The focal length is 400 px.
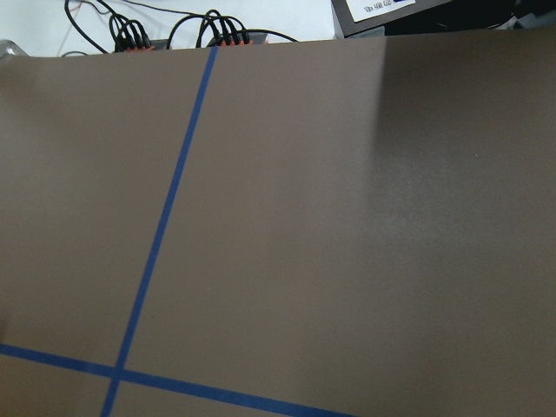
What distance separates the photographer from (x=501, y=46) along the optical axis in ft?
1.363

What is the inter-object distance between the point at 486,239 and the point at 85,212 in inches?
16.55

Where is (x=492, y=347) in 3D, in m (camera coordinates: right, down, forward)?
(0.171, 0.113, 0.320)

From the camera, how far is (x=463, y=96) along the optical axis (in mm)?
405

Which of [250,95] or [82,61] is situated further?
[82,61]

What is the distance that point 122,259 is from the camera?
428mm

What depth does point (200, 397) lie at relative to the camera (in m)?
0.357

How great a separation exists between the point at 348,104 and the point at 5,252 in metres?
0.429

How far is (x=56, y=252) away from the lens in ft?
1.480

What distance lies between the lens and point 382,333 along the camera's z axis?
0.342 m

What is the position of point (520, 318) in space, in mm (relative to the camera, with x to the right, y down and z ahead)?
(196, 90, 323)

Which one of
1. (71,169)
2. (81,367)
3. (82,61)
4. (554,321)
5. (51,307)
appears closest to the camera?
(554,321)

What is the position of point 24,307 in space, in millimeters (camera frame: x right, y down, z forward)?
(-275, 109, 433)

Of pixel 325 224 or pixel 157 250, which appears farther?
pixel 157 250

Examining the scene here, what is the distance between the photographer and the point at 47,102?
54.5 centimetres

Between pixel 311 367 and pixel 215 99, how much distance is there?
31.6 cm

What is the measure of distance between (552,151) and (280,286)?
27.9cm

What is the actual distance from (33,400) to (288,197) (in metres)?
0.318

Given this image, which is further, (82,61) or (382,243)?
(82,61)

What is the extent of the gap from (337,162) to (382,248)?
100 millimetres

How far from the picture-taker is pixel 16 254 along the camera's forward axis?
46.3 centimetres

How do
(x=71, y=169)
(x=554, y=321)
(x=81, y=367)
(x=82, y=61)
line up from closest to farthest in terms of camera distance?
(x=554, y=321) → (x=81, y=367) → (x=71, y=169) → (x=82, y=61)

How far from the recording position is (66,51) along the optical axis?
66.9 cm
